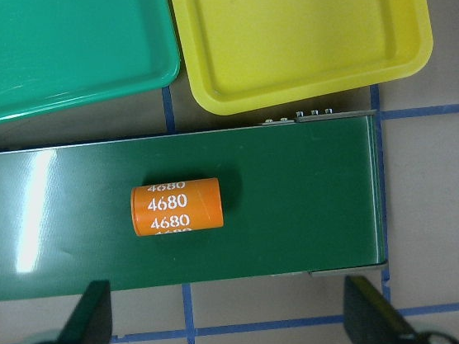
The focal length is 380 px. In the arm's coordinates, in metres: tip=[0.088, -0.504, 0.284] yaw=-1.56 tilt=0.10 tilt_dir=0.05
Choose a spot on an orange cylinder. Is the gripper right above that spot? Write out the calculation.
Orange cylinder: pixel (179, 206)
Going straight down, the gripper lands at: (211, 211)
Offset right in the image ≈ -0.029 m
Offset up in the image ≈ 0.005 m
Image right, in the arm's axes = (cos(yaw), sin(yaw)) = (cos(-1.56), sin(-1.56)) = (0.011, -1.000)
Image up, in the arm's axes = (-sin(yaw), cos(yaw)) = (1.000, 0.011)
Move = offset right * image right + offset up * image up = -0.029 * (0.011, -1.000) + 0.005 * (1.000, 0.011) = (0.005, 0.029) m
Target = tip + move = (0.088, -0.504) + (0.005, 0.029) = (0.093, -0.475) m
Distance to move = sqrt(0.005^2 + 0.029^2) = 0.029 m
Lined up (within 0.02 m)? 0.029 >= 0.02, so no
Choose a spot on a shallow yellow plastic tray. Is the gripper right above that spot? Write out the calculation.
Shallow yellow plastic tray: pixel (281, 26)
Going straight down, the gripper lands at: (211, 211)
Offset right in the image ≈ 0.086 m
Offset up in the image ≈ 0.191 m
Image right, in the arm's axes = (cos(yaw), sin(yaw)) = (cos(-1.56), sin(-1.56)) = (0.011, -1.000)
Image up, in the arm's axes = (-sin(yaw), cos(yaw)) = (1.000, 0.011)
Move = offset right * image right + offset up * image up = 0.086 * (0.011, -1.000) + 0.191 * (1.000, 0.011) = (0.192, -0.084) m
Target = tip + move = (0.088, -0.504) + (0.192, -0.084) = (0.280, -0.588) m
Distance to move = sqrt(0.192^2 + (-0.084)^2) = 0.210 m
Lined up (within 0.02 m)? 0.210 >= 0.02, so no
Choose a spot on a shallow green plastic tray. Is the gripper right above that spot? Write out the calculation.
Shallow green plastic tray: pixel (47, 30)
Going straight down, the gripper lands at: (211, 211)
Offset right in the image ≈ -0.178 m
Offset up in the image ≈ 0.193 m
Image right, in the arm's axes = (cos(yaw), sin(yaw)) = (cos(-1.56), sin(-1.56)) = (0.011, -1.000)
Image up, in the arm's axes = (-sin(yaw), cos(yaw)) = (1.000, 0.011)
Move = offset right * image right + offset up * image up = -0.178 * (0.011, -1.000) + 0.193 * (1.000, 0.011) = (0.191, 0.180) m
Target = tip + move = (0.088, -0.504) + (0.191, 0.180) = (0.279, -0.324) m
Distance to move = sqrt(0.191^2 + 0.180^2) = 0.262 m
Lined up (within 0.02 m)? 0.262 >= 0.02, so no
